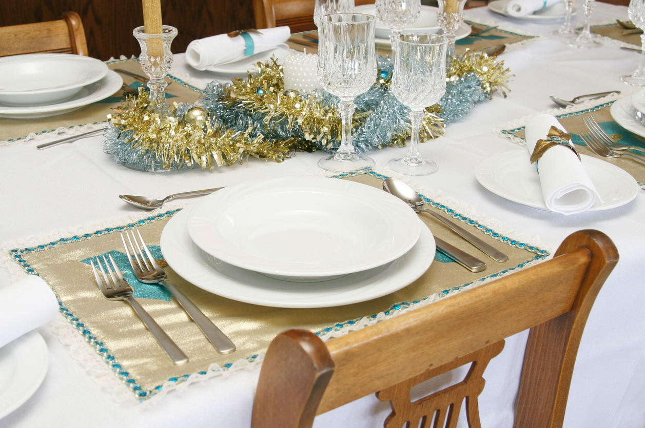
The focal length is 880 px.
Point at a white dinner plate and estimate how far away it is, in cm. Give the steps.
Pixel: (284, 289)
Edge pixels: (163, 258), (427, 269)
Size in pixels = sqrt((427 - 163)^2 + (269 - 258)^2) = 264 px
Physical size ≈ 23.6 cm
Distance = focal length * physical size / size in pixels = 880 * 23.6 / 264 = 78.7 cm
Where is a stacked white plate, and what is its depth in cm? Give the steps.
Pixel: (298, 243)
Edge pixels: (160, 241), (433, 245)
Size in pixels = sqrt((433 - 160)^2 + (245 - 241)^2) = 273 px
Physical size ≈ 26.0 cm
Distance = focal length * physical size / size in pixels = 880 * 26.0 / 273 = 83.8 cm
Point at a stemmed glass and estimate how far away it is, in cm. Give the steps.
Pixel: (346, 77)
Edge pixels: (346, 14), (346, 172)
Size in pixels = 172 - 14 = 158 px
Physical size ≈ 18.9 cm
Distance = focal length * physical size / size in pixels = 880 * 18.9 / 158 = 105.3 cm
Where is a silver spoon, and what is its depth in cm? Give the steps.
Pixel: (455, 227)
Edge pixels: (384, 180), (507, 260)
Size in pixels = sqrt((507 - 384)^2 + (260 - 180)^2) = 147 px
Physical size ≈ 16.2 cm
Distance = focal length * physical size / size in pixels = 880 * 16.2 / 147 = 97.0 cm
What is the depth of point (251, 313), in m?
0.78
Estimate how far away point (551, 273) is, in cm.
70.8
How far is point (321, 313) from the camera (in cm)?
78.2
